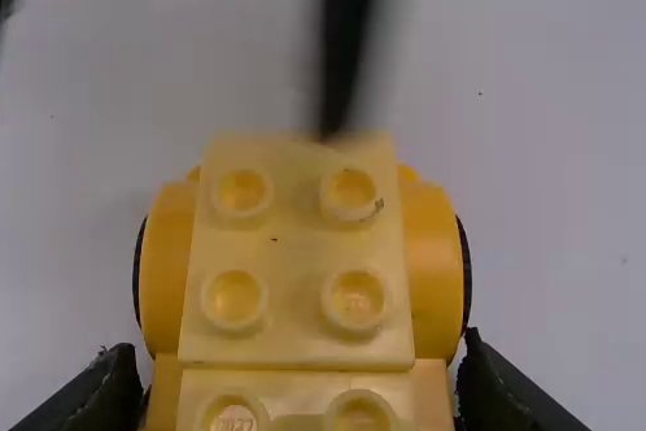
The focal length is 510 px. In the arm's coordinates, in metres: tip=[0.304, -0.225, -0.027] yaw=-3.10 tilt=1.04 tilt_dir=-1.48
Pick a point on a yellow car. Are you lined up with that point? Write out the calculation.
Yellow car: at (295, 251)
Going straight down, the gripper lands at: (289, 375)
Error right in the image ≈ 0.003 m
Error up in the image ≈ 0.010 m
Image right, in the arm's axes = (cos(yaw), sin(yaw)) = (cos(-3.10), sin(-3.10)) = (-0.999, -0.042)
Image up, in the arm's axes = (-sin(yaw), cos(yaw)) = (0.042, -0.999)
Move = error right · image right + error up · image up = 0.003 · (-0.999, -0.042) + 0.010 · (0.042, -0.999) = (-0.003, -0.010) m
Target = tip + move = (0.304, -0.225) + (-0.003, -0.010) = (0.301, -0.235) m
Length of the move = √((-0.003)² + (-0.010)²) = 0.010 m
Lined up (within 0.02 m)? 0.010 < 0.02, so yes
